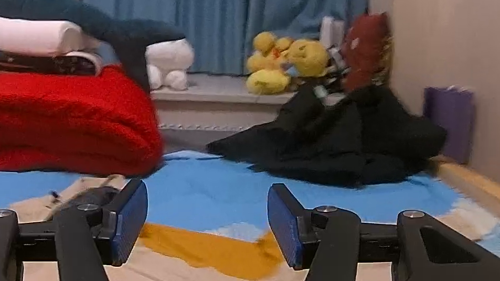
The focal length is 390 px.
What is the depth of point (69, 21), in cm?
109.3
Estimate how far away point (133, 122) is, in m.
0.964
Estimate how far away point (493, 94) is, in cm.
116.2
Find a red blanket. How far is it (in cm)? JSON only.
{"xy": [17, 121], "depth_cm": 90.9}
